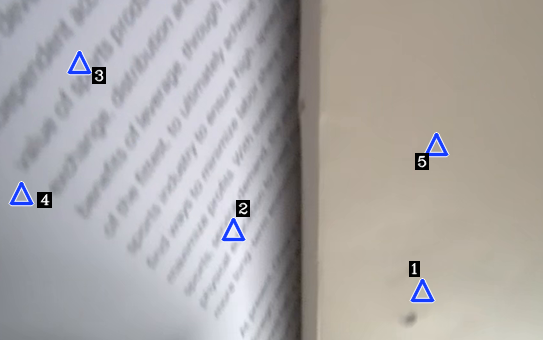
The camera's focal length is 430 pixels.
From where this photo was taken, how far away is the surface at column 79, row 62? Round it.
7 cm
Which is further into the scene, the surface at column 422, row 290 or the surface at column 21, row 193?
the surface at column 422, row 290
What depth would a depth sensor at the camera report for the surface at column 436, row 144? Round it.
10 cm
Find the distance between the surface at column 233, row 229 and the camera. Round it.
10 cm
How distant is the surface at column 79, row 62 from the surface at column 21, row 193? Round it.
2 cm
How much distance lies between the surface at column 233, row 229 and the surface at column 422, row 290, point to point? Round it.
5 cm
